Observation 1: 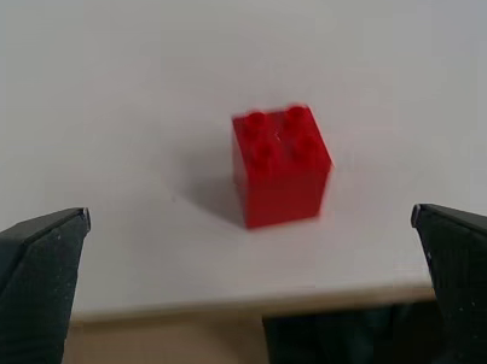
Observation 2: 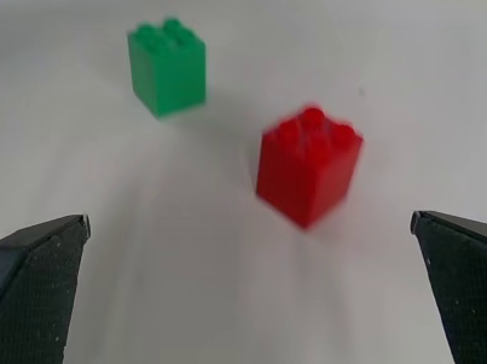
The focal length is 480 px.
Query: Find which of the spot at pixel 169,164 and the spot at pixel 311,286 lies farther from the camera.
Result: The spot at pixel 169,164
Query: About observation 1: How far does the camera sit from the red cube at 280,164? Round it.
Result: Approx. 16 centimetres
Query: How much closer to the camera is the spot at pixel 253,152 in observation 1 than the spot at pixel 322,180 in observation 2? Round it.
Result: 3 centimetres
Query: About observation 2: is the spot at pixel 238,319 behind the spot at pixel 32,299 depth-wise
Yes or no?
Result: Yes
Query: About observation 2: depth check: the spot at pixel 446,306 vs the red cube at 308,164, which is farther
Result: The red cube at 308,164
